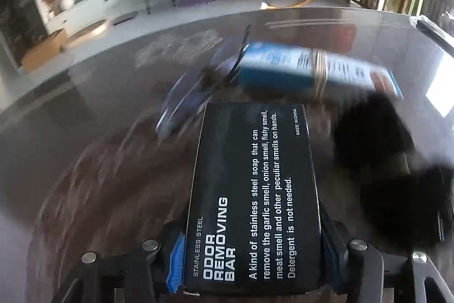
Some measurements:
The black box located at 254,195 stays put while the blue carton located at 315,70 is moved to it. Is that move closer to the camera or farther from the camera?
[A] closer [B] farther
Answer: [A] closer
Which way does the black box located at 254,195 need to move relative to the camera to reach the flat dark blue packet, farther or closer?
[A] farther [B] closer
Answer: [A] farther
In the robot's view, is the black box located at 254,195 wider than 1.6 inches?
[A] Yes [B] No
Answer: [A] Yes
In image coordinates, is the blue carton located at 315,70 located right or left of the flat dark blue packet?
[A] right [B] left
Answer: [A] right
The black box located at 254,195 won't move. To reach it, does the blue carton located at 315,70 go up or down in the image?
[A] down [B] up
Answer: [A] down
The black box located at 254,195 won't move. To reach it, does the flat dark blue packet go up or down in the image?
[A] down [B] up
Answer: [A] down
